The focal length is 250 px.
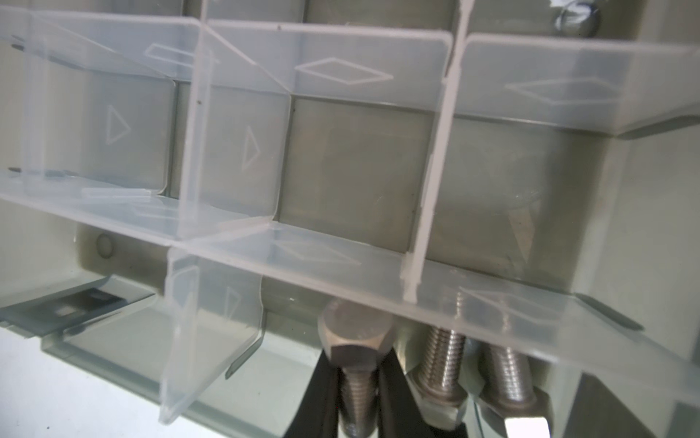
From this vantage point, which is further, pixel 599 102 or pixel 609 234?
pixel 609 234

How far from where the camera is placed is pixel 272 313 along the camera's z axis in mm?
133

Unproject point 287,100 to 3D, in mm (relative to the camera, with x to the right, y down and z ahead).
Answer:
(-34, -51, 119)

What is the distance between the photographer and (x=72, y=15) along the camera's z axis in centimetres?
8.1

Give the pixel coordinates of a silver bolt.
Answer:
(356, 341)

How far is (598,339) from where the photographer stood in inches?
2.63

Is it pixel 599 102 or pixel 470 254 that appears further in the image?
pixel 470 254

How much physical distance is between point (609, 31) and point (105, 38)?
195 millimetres

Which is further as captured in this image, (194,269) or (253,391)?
(253,391)

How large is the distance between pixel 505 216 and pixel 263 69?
0.114 m

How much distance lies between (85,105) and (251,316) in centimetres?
16.1

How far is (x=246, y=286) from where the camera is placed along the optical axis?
4.48 inches

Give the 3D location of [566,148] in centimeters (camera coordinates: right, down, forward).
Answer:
(8.5, -2.5, 10.0)

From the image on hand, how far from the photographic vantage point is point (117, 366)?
105 mm

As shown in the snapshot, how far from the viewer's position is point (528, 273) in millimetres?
106

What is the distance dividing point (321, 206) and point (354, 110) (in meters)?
0.046

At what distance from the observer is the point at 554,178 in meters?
0.102

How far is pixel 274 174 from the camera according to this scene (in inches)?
4.76
